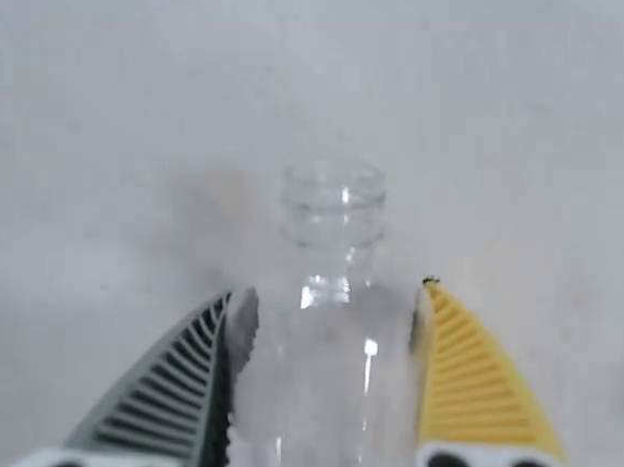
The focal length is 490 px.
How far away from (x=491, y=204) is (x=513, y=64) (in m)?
0.034

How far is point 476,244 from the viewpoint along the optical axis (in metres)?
0.129

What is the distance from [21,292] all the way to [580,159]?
150 millimetres

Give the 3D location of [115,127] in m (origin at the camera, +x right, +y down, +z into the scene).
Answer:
(-0.049, -0.026, 0.123)

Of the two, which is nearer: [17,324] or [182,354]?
[182,354]

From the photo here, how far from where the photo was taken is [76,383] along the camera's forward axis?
141 mm

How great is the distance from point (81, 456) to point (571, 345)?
0.121 metres

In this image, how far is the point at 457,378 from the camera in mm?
102

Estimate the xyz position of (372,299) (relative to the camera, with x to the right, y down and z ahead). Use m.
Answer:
(0.017, 0.019, 0.139)

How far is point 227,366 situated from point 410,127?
7.2 cm

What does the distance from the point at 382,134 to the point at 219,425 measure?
76mm

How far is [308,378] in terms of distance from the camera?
140 millimetres

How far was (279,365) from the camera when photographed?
13.9 centimetres

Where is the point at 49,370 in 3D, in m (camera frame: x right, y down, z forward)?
(-0.074, 0.039, 0.140)

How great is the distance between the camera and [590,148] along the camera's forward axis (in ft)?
0.400

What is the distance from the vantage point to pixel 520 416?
3.63 inches

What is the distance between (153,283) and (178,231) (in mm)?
17

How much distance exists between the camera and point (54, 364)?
0.140 meters

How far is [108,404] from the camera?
9.4 cm
